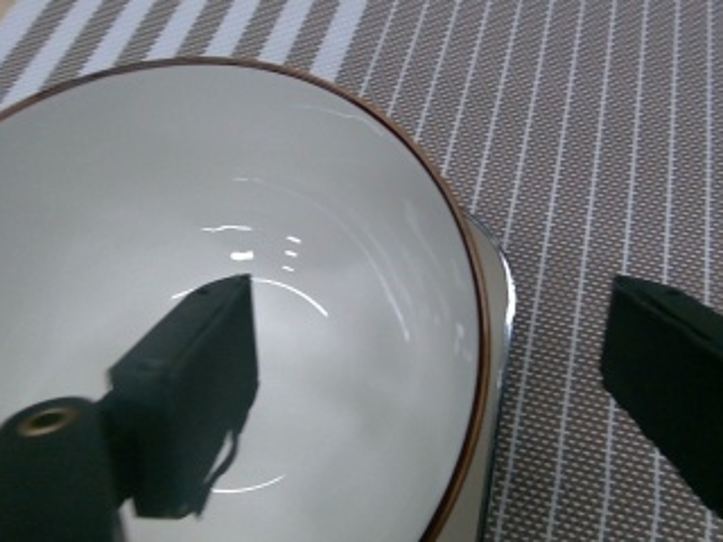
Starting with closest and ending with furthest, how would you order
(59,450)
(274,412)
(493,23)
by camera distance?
1. (59,450)
2. (274,412)
3. (493,23)

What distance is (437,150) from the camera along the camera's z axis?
6.91 inches

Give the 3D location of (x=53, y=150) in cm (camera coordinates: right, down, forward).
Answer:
(-7.1, -2.8, 11.7)

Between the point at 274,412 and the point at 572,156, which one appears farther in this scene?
the point at 572,156

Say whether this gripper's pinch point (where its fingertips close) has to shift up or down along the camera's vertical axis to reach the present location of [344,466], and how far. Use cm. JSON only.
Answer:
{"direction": "down", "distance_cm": 4.6}

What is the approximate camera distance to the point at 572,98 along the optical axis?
181 mm

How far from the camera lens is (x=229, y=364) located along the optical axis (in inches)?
3.19

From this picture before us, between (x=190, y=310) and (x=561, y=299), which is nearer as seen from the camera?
(x=190, y=310)

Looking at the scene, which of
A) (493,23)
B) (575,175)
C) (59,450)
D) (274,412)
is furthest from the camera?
(493,23)

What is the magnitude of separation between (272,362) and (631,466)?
10.4 cm

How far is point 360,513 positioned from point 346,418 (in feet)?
0.080

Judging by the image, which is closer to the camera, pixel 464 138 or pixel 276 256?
pixel 276 256

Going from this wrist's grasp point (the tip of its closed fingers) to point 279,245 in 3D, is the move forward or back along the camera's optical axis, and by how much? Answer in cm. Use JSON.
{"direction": "forward", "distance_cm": 4.1}

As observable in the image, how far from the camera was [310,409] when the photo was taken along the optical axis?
140 mm

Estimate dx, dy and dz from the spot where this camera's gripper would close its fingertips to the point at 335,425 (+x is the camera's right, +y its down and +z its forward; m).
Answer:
(-0.022, 0.037, 0.026)

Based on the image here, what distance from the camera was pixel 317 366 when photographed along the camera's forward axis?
0.476 ft

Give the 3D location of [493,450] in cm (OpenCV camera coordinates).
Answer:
(3.6, 4.9, 13.2)

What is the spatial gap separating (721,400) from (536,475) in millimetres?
77

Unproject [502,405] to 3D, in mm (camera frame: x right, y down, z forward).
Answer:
(40, 38, 138)

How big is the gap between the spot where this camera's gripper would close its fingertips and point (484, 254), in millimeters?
36

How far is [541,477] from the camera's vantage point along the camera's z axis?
0.130 m

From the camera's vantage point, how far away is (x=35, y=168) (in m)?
0.116

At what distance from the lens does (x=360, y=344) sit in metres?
0.146

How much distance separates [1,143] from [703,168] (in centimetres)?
20.5

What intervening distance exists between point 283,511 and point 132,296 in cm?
7.6

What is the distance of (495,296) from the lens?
0.138m

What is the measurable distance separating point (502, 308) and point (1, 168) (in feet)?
0.417
